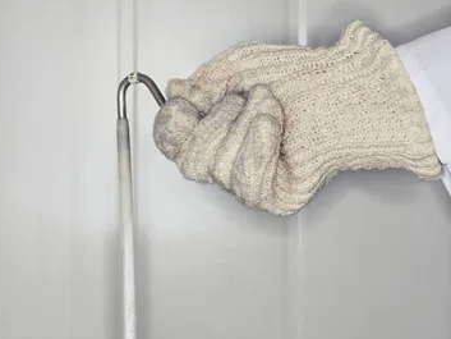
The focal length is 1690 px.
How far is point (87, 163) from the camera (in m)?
1.629
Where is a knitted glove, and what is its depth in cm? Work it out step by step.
Position in the image: (297, 119)
Edge pixels: (153, 132), (422, 109)
Apparent size = √((422 - 153)² + (132 - 109)²) = 270 px
Real size ≈ 20.2 cm
Depth = focal length · real size / apparent size = 1690 · 20.2 / 270 = 126.4 cm
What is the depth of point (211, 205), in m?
1.644
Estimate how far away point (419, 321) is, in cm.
167.3
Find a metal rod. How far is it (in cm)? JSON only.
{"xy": [128, 243], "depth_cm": 124.4}
